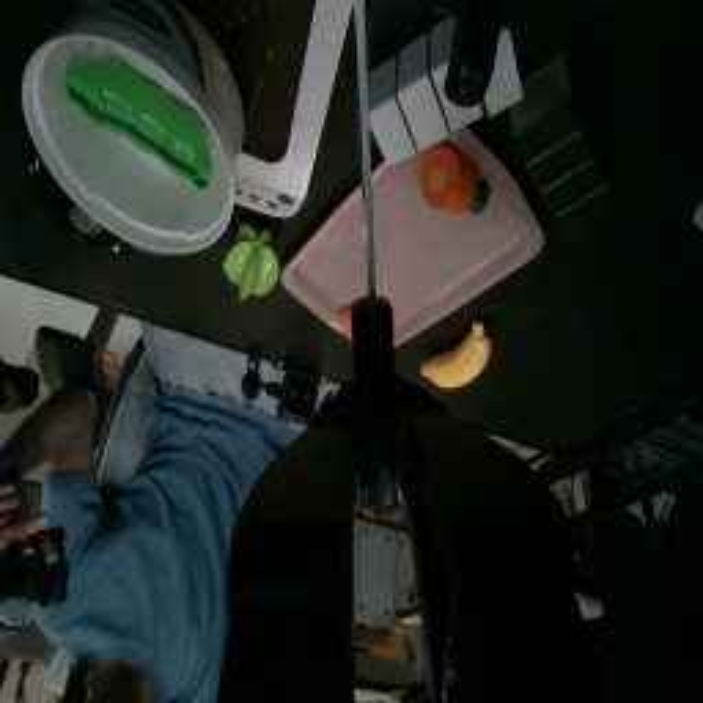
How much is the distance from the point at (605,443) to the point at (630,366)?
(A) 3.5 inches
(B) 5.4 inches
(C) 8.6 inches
B
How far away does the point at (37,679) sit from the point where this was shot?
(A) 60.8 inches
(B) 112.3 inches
B
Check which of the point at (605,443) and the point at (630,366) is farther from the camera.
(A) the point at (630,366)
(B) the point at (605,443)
B
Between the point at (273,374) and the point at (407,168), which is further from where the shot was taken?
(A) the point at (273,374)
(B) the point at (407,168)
A
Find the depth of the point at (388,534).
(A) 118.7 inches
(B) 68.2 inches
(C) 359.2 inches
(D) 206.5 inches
A
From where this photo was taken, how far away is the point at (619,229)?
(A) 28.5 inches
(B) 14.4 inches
B
